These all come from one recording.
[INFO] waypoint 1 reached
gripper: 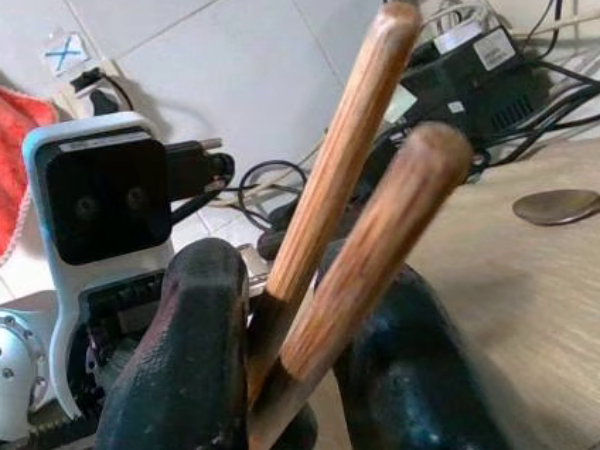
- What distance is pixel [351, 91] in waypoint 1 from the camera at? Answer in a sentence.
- Along the camera's viewing axis, pixel [351, 91] in waypoint 1 is 7 cm out.
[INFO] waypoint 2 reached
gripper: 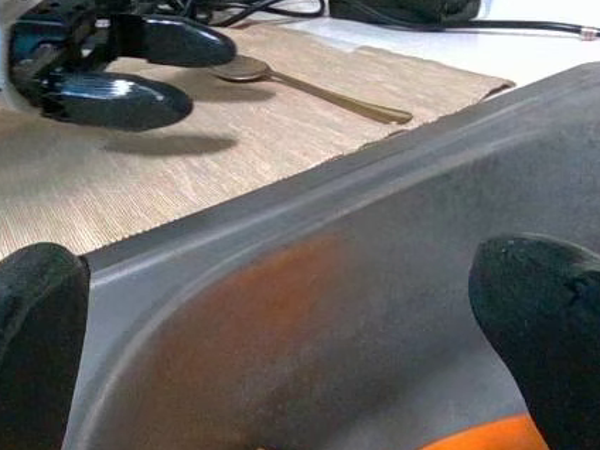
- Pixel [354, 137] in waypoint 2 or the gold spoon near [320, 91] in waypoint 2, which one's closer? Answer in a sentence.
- Between the gold spoon near [320, 91] in waypoint 2 and pixel [354, 137] in waypoint 2, the one more in the foreground is pixel [354, 137] in waypoint 2.
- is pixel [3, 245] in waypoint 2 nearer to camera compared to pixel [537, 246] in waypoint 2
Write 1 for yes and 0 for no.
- 0
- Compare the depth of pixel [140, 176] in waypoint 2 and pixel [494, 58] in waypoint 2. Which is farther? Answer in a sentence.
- Between pixel [140, 176] in waypoint 2 and pixel [494, 58] in waypoint 2, the greater distance from the camera belongs to pixel [494, 58] in waypoint 2.
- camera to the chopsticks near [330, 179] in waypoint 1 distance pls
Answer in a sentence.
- The camera sees the chopsticks near [330, 179] in waypoint 1 at a depth of 7 cm.
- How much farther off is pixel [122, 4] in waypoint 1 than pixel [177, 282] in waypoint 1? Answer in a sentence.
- The range offset of pixel [122, 4] in waypoint 1 beyond pixel [177, 282] in waypoint 1 is 74 cm.
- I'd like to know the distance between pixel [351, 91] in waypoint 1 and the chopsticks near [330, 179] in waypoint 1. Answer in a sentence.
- As the crow flies, pixel [351, 91] in waypoint 1 to the chopsticks near [330, 179] in waypoint 1 is 1 cm.
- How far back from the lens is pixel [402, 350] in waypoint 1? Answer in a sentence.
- The camera sees pixel [402, 350] in waypoint 1 at a depth of 7 cm.
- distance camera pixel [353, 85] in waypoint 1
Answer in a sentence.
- The range from the camera to pixel [353, 85] in waypoint 1 is 7 cm.
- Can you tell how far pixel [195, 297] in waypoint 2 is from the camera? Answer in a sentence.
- The distance between the lens and pixel [195, 297] in waypoint 2 is 22 cm.
